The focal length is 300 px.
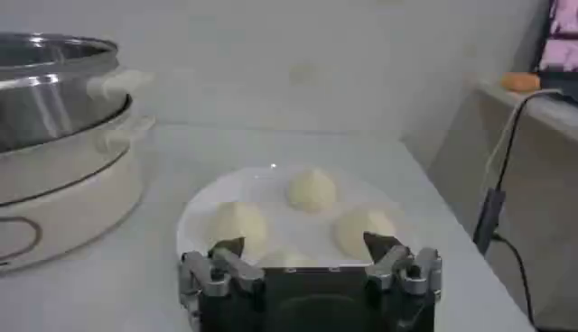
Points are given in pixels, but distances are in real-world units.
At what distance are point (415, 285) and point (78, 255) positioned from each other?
0.421m

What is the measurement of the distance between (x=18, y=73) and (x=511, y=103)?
0.704 meters

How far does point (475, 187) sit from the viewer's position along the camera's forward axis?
30.80 inches

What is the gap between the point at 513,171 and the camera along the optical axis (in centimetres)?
72.3

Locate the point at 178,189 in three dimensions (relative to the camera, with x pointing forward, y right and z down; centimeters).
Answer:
(51.6, -19.8, 3.3)

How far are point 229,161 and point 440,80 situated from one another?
0.504 metres

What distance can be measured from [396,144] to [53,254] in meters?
0.651

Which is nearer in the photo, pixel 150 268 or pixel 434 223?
pixel 150 268

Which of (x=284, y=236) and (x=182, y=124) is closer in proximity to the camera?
(x=284, y=236)

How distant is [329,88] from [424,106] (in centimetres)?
22.9

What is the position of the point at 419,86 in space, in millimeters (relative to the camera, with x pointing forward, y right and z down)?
(671, 294, -193)

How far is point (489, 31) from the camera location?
61.0 centimetres

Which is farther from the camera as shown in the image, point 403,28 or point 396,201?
point 403,28

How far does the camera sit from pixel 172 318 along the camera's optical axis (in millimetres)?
307

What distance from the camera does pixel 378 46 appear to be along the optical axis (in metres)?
0.635

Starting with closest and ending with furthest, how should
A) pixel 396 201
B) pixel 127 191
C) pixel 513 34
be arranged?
pixel 127 191 < pixel 396 201 < pixel 513 34

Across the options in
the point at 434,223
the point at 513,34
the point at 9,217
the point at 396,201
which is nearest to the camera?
the point at 9,217

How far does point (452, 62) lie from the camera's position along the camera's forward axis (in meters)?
0.644

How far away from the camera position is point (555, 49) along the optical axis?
22.74 inches

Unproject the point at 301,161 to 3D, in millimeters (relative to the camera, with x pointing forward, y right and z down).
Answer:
(607, 20, -17)

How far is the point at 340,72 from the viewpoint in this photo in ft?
2.182

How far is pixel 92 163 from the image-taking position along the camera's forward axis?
13.37 inches

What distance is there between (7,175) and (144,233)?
17.3 centimetres
